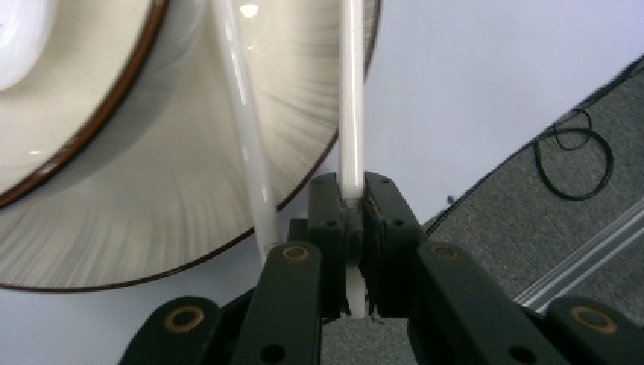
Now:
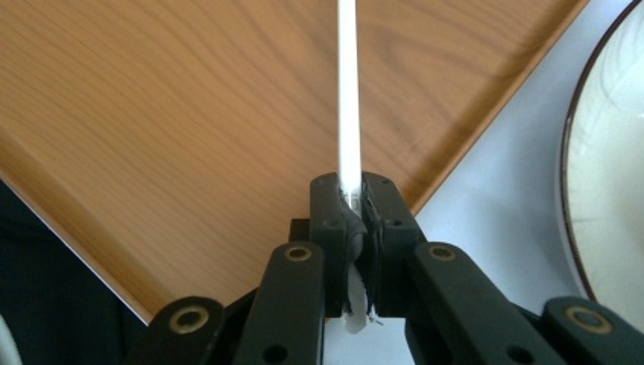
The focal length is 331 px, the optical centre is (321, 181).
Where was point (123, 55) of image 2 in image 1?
out of view
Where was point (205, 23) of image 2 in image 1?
out of view
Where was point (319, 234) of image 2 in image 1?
on the gripper
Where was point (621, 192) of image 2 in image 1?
out of view
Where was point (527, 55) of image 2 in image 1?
out of view
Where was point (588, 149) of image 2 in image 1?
out of view
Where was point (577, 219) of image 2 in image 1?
out of view
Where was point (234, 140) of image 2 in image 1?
out of view
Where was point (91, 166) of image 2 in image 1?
out of view
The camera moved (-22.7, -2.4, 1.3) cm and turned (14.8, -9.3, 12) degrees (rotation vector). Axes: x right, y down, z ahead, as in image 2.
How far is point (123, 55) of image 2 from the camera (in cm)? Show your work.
Match in image 1: out of view, so can't triangulate
Depth by eye ≈ 14.4 cm
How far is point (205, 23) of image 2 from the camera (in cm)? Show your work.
Match in image 1: out of view, so can't triangulate
Depth by eye ≈ 14.3 cm
